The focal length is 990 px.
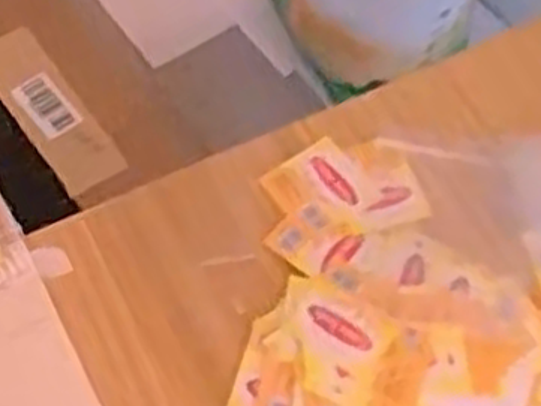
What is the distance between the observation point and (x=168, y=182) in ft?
1.618

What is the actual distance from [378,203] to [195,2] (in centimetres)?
171.2

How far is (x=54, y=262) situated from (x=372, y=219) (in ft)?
0.502

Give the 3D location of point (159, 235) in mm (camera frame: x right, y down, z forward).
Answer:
(-53, 16, 479)

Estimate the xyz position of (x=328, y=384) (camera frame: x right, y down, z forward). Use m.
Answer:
(0.023, 0.078, 0.449)

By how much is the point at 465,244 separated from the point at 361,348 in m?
0.078

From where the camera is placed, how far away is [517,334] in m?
0.474

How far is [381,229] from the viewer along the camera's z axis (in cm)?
49.2

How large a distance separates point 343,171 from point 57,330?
0.162 meters

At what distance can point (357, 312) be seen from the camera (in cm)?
46.3

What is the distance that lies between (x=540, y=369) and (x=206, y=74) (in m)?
1.048

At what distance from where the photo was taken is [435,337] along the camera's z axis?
45.5 cm

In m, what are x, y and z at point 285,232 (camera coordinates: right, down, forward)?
(0.006, 0.014, 0.482)

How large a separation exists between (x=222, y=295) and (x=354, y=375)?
0.220 feet

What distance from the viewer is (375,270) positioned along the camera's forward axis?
0.477m

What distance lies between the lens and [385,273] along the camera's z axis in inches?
18.77

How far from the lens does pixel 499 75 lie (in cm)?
53.2

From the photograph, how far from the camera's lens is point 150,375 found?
0.447 metres
